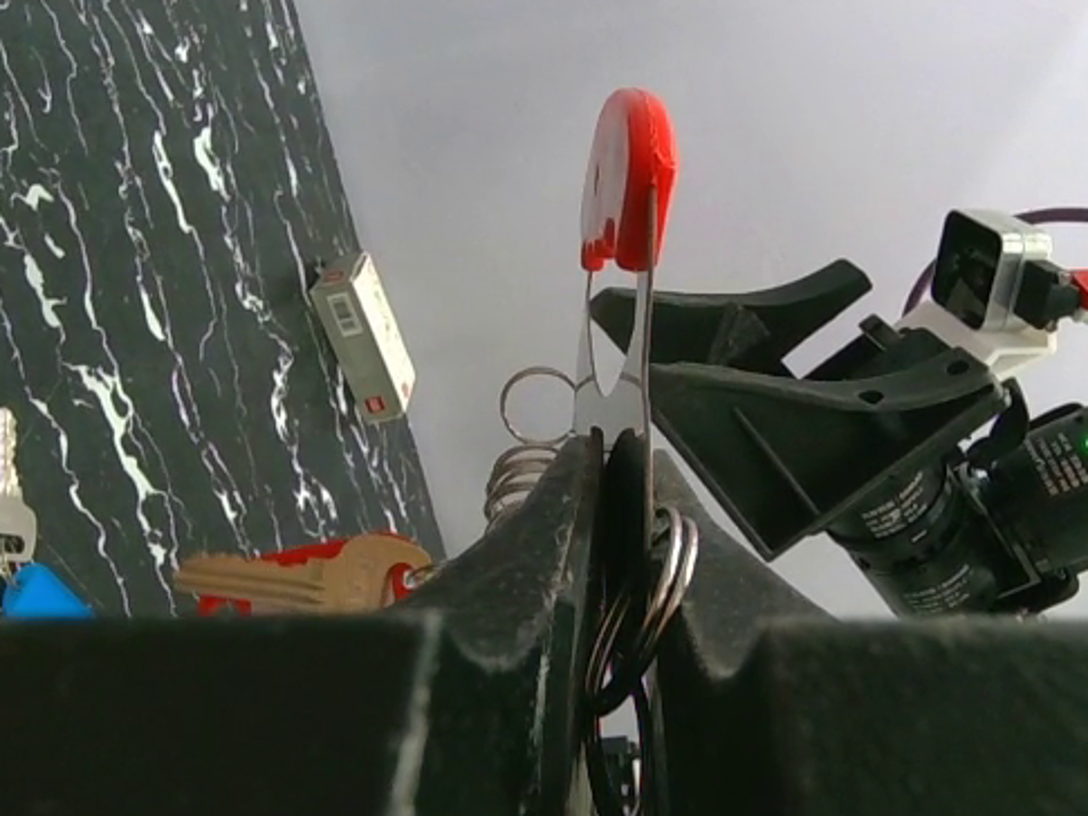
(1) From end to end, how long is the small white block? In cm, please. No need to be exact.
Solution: Around 12 cm
